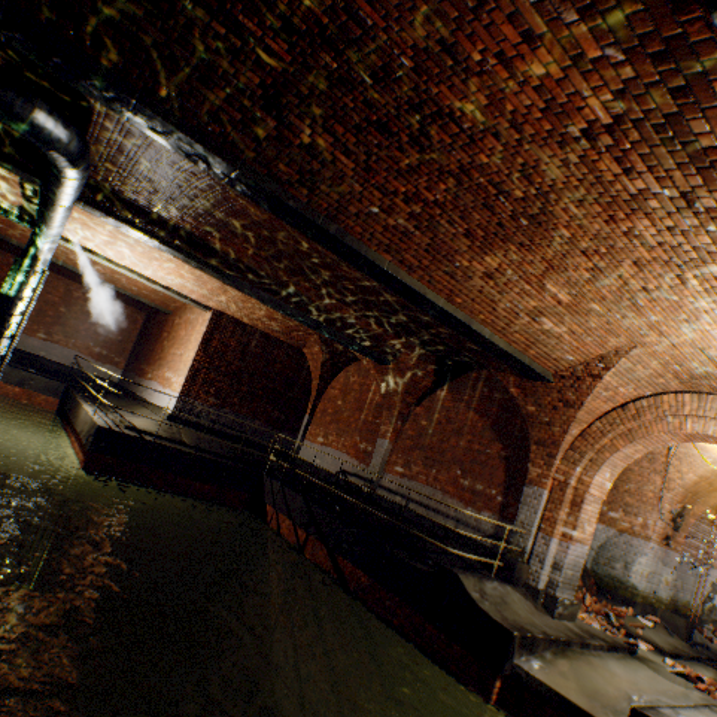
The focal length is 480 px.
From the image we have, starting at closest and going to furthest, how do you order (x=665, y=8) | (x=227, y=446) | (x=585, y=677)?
1. (x=665, y=8)
2. (x=585, y=677)
3. (x=227, y=446)

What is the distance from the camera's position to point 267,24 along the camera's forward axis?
412 cm

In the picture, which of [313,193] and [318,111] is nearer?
[318,111]

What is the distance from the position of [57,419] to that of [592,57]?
2091cm

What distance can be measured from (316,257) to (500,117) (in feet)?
16.5

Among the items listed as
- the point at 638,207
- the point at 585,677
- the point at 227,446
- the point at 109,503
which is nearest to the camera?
the point at 638,207

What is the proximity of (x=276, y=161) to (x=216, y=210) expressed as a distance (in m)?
3.19

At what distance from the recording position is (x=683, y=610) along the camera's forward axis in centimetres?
1480

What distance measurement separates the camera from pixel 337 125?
5.03m

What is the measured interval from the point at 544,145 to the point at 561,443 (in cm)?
712

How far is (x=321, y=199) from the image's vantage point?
616 cm

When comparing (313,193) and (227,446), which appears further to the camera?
(227,446)

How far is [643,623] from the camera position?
1214 centimetres

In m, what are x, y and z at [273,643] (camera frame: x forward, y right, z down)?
(11.23, -2.10, 6.96)

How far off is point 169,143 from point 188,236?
167 inches

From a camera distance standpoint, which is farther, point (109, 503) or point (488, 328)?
point (109, 503)

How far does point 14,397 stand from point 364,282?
17.3m

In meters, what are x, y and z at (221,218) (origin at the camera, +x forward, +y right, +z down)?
(8.71, -2.55, -2.56)

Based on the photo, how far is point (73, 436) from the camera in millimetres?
14178

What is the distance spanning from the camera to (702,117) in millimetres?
3413

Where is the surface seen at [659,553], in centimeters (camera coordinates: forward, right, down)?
(1347, 817, 537)

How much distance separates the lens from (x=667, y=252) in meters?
5.29

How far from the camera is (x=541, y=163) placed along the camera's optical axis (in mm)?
4682
